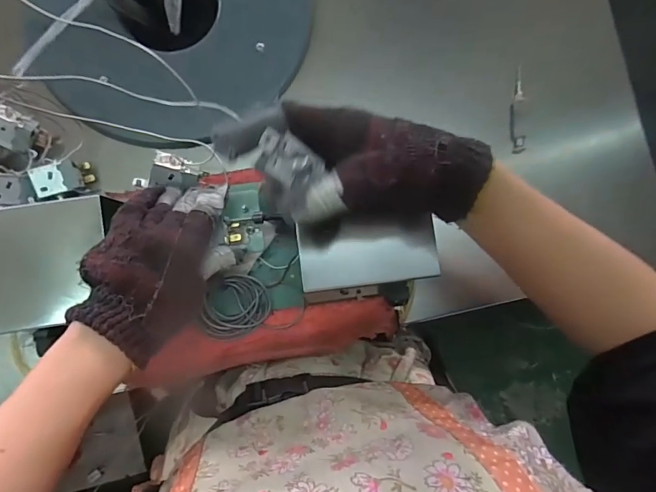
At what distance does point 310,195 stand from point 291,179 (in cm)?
2.5

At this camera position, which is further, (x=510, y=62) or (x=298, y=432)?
(x=510, y=62)

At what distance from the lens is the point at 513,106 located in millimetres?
484

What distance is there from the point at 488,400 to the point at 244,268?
1.169m

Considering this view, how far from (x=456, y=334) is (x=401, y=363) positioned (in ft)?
3.514

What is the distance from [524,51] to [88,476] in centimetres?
138.1

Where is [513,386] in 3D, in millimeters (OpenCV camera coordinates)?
(572, 436, 1325)

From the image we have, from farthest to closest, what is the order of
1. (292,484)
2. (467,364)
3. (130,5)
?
1. (467,364)
2. (130,5)
3. (292,484)

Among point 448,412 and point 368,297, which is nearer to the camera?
point 448,412

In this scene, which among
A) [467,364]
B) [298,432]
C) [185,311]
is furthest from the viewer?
[467,364]

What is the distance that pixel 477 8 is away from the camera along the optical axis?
0.508 meters

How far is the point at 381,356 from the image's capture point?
0.436 m

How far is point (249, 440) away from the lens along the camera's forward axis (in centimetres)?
30.1

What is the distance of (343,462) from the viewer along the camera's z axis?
0.240 meters

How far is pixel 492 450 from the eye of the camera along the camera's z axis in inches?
9.63

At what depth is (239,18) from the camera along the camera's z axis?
47.9 centimetres

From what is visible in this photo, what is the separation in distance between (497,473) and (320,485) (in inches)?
3.70

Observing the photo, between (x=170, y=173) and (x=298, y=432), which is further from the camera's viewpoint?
(x=170, y=173)

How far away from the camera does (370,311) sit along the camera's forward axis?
44.4 cm

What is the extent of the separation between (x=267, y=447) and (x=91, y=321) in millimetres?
154

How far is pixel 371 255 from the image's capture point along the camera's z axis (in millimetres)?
363

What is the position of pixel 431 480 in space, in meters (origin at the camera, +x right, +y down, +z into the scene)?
(0.053, 0.122, 0.219)

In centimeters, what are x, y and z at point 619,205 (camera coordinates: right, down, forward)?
(33.1, -4.6, 49.5)
